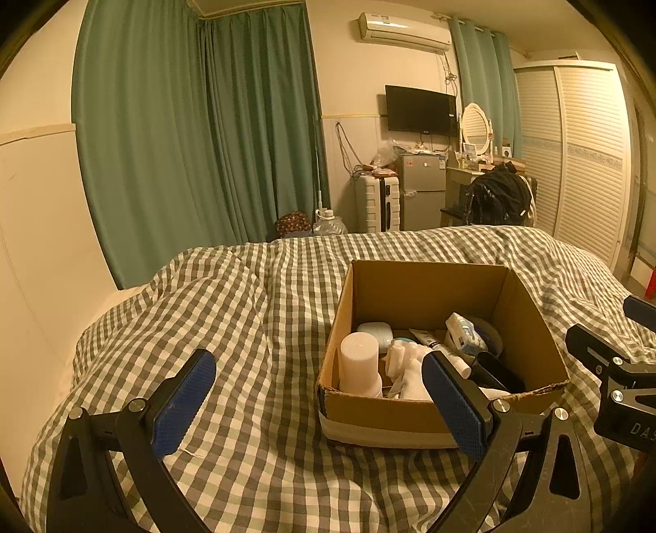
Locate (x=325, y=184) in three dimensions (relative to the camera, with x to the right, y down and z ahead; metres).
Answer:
(0.069, -0.835, 2.083)

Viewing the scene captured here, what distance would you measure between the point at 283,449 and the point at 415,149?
7.191 feet

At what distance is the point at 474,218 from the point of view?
1204 millimetres

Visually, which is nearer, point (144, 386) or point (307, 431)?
point (144, 386)

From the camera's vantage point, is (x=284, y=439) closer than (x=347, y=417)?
No

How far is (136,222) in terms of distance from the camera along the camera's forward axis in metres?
0.794

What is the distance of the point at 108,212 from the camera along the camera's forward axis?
61.5cm

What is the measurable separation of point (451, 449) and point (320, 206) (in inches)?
85.13

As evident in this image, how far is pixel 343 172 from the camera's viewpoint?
2030 mm

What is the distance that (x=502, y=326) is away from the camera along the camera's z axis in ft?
0.860

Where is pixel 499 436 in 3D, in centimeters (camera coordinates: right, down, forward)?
(5.3, 4.5, 4.8)

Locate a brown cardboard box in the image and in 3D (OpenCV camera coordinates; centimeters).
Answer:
[414, 291], at (12.2, 1.3, 30.2)

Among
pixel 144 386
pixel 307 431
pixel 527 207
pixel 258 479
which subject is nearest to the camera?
pixel 258 479

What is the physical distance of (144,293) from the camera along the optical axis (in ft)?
1.043

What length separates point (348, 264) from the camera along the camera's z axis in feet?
1.514

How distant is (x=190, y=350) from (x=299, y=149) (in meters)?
2.125

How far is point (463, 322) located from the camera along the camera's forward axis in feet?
0.857

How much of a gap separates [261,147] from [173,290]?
1995mm
